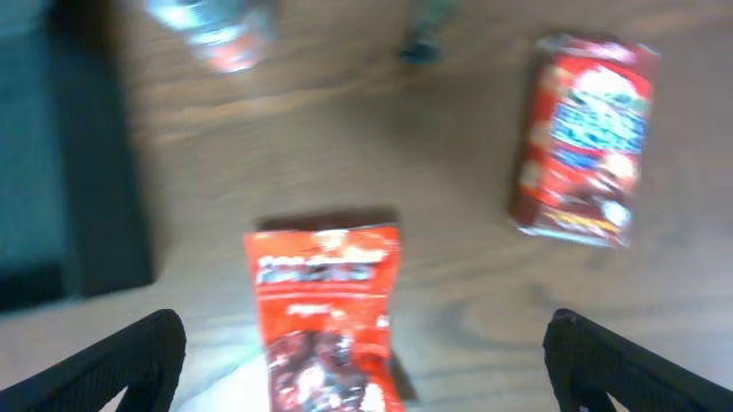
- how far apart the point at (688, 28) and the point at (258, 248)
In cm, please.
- It comes to 40.1 cm.
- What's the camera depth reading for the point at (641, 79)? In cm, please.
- The camera is 25.6 cm from the point at (641, 79).
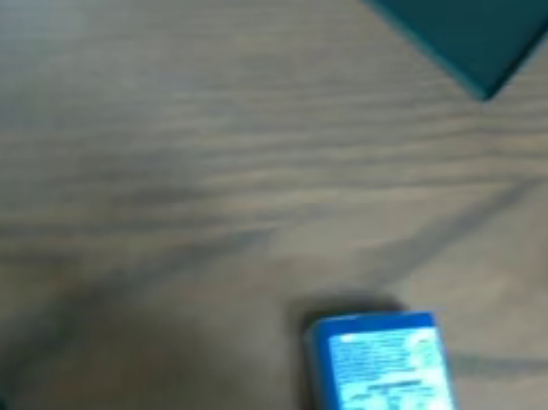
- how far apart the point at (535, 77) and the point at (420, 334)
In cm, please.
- It comes to 14.9 cm.
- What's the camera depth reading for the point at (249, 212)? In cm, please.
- The camera is 25.1 cm from the point at (249, 212).
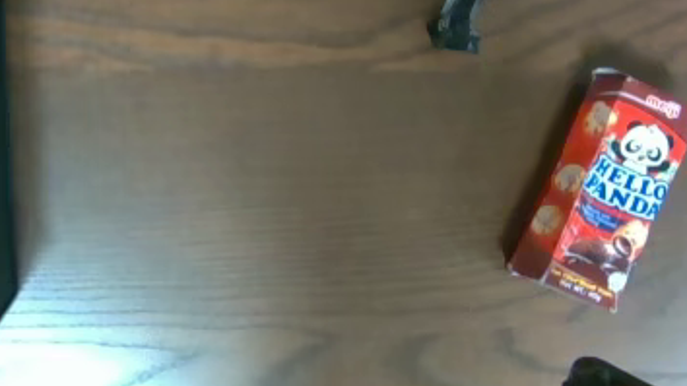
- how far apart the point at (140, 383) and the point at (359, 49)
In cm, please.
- It comes to 25.8 cm.
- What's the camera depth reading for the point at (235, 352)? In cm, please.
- The camera is 40.8 cm from the point at (235, 352).
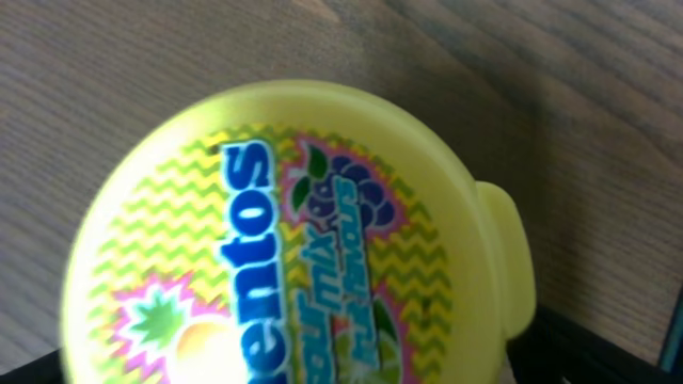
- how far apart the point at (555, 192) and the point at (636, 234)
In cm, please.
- It comes to 3.5 cm.
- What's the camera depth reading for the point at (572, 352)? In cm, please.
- The camera is 6.6 cm from the point at (572, 352).
